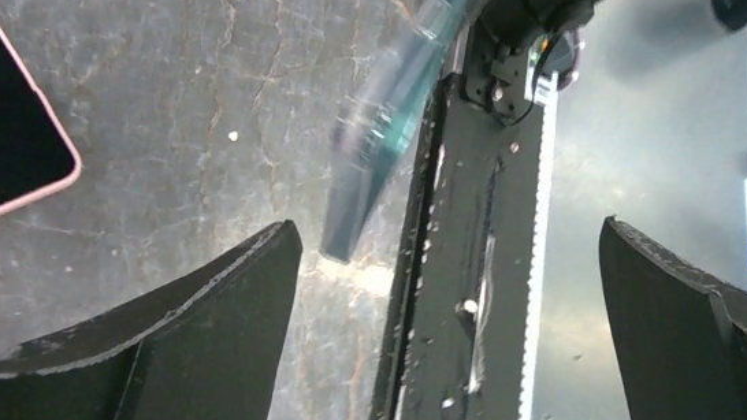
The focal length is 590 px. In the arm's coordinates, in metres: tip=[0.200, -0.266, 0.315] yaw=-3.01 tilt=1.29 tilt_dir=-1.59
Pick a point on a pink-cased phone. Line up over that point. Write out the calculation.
Pink-cased phone: at (66, 181)
Going straight down, the gripper lands at: (236, 331)
Error right in the picture ≈ -0.115 m
Error up in the picture ≈ 0.083 m
Picture right, in the arm's axes = (cos(yaw), sin(yaw)) = (cos(-3.01), sin(-3.01)) = (-0.991, -0.131)
Picture up, in the arm's axes = (-sin(yaw), cos(yaw)) = (0.131, -0.991)
Move = error right × picture right + error up × picture up = -0.115 × (-0.991, -0.131) + 0.083 × (0.131, -0.991) = (0.125, -0.067) m
Target = tip + move = (0.200, -0.266) + (0.125, -0.067) = (0.325, -0.333) m
Length of the move = √(0.125² + (-0.067)²) = 0.142 m
Already lined up (within 0.02 m)? 0.142 ≥ 0.02, so no
